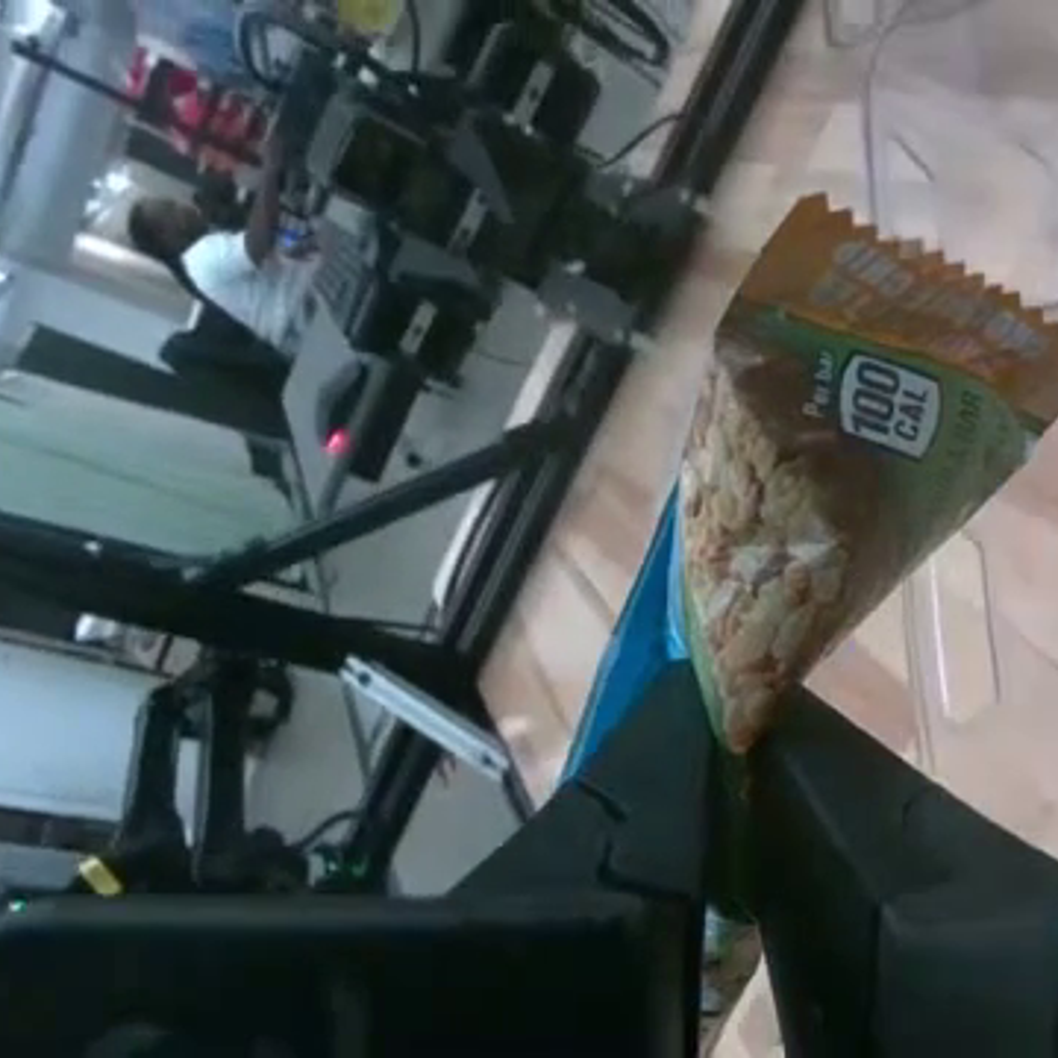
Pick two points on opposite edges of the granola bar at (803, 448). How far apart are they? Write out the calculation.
Physical span ≈ 2.8 cm
Endpoints: (712, 366), (924, 557)
Span in pixels = √((924 − 712)² + (557 − 366)²) = 285 px
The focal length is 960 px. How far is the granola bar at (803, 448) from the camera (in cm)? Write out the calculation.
Depth = focal length × physical span / span in pixels = 960 × 2.8 / 285 = 9.4 cm
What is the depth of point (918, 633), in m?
0.42
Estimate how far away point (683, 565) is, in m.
0.10
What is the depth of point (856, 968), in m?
0.06
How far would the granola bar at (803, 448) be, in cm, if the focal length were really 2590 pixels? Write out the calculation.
Depth = focal length × physical span / span in pixels = 2590 × 2.8 / 285 = 25.4 cm
